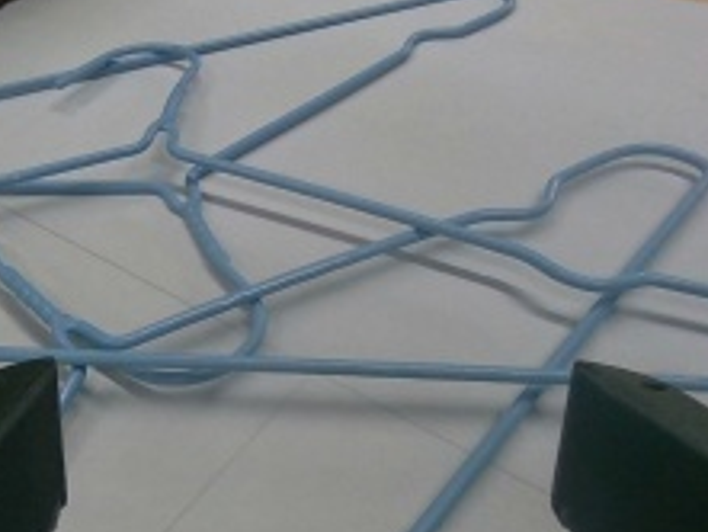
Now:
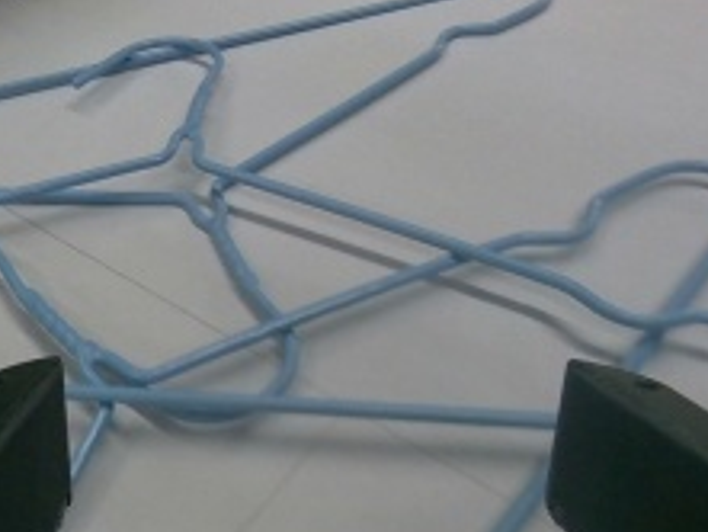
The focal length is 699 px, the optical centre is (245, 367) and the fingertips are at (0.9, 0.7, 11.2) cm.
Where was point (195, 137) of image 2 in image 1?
[170, 129]
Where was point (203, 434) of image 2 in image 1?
[173, 396]
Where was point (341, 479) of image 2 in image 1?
[306, 433]
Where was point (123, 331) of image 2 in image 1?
[97, 304]
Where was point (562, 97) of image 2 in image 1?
[524, 91]
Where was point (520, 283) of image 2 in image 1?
[481, 256]
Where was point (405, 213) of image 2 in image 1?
[372, 193]
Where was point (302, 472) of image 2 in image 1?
[269, 428]
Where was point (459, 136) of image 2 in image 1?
[425, 126]
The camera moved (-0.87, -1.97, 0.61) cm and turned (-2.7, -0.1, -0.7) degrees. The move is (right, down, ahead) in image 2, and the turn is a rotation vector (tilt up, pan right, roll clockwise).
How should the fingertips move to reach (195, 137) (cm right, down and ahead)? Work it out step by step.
In image 1: (170, 129)
Lens distortion: small
Without the rotation = (170, 129) rotated by (2.7, 0.1, 0.7) degrees = (173, 91)
Parallax in y = 91 − 137 = -46 px
Pixels from centre = 91 − 367 = -276 px
Depth = (focal length × move down − pixels from centre × move ahead) ÷ parallax = (699 × (-1.97) − (-276) × 0.61) ÷ (-46) = (-1377.03 − (-168.36)) ÷ (-46) = -1208.67 ÷ (-46) = 26.3 cm
Right of the camera = (x − centre x) × depth ÷ focal length = (195 − 245) × 26.3 ÷ 699 = -1.9 cm
Down from the camera = (y − centre y) × depth ÷ focal length = (137 − 367) × 26.3 ÷ 699 = -8.7 cm
From the fingertips = (right, down, depth) − fingertips = (-1.9, -8.7, 26.3) − (0.9, 0.7, 11.2) = (-2.8, -9.4, 15.1) cm
Between the fingers? no
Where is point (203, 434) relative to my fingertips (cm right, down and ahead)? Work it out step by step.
In image 1: (173, 396)
Lens distortion: small
Without the rotation = (173, 396) rotated by (2.7, 0.1, 0.7) degrees = (174, 362)
Parallax in y = 362 − 434 = -72 px
Pixels from centre = 362 − 367 = -5 px
Depth = (focal length × move down − pixels from centre × move ahead) ÷ parallax = (699 × (-1.97) − (-5) × 0.61) ÷ (-72) = (-1377.03 − (-3.05)) ÷ (-72) = -1373.98 ÷ (-72) = 19.1 cm
Right of the camera = (x − centre x) × depth ÷ focal length = (203 − 245) × 19.1 ÷ 699 = -1.1 cm
Down from the camera = (y − centre y) × depth ÷ focal length = (434 − 367) × 19.1 ÷ 699 = 1.8 cm
From the fingertips = (right, down, depth) − fingertips = (-1.1, 1.8, 19.1) − (0.9, 0.7, 11.2) = (-2.0, 1.1, 7.9) cm
Between the fingers? no
